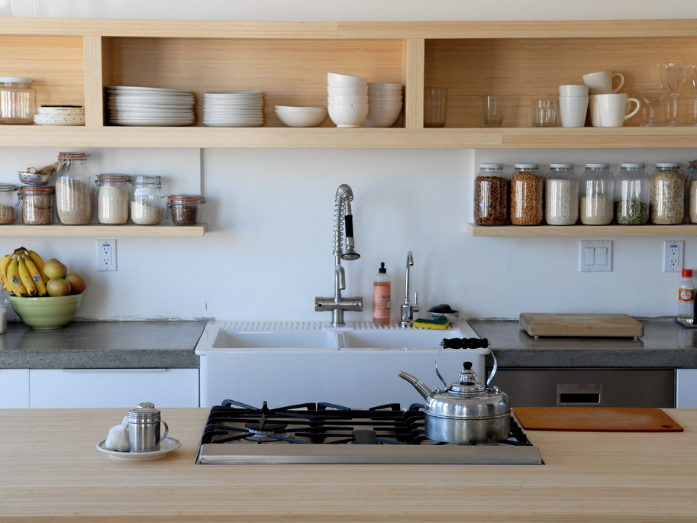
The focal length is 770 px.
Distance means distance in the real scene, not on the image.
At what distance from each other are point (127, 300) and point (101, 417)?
54.2 inches

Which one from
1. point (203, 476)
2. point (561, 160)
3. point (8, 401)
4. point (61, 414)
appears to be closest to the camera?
point (203, 476)

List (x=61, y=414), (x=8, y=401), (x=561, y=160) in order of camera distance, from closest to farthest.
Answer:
(x=61, y=414) < (x=8, y=401) < (x=561, y=160)

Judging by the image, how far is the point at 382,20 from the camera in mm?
3073

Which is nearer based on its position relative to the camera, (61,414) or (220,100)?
(61,414)

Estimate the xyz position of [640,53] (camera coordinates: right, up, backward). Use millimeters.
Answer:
(1168, 830, -3102)

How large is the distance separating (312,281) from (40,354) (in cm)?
110

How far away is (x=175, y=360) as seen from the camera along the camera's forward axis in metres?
2.66

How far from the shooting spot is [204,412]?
1.91 metres

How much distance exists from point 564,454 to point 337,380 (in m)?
1.15

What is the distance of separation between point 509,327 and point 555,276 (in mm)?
317

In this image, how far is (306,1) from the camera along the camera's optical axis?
306 cm

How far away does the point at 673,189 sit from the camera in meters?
3.02

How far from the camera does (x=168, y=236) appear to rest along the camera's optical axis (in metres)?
3.08

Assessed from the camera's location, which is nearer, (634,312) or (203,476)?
(203,476)

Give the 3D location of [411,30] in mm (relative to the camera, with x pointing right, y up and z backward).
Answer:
(230, 836, -2800)

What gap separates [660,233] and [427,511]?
200 cm

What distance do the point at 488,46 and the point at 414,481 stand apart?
6.91 ft

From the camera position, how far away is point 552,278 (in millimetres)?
3227

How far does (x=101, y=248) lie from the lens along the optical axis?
315 centimetres

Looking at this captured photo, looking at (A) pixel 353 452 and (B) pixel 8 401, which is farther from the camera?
(B) pixel 8 401

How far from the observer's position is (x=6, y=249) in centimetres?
313

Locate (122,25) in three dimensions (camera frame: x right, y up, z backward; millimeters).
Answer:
(-811, 847, -2753)
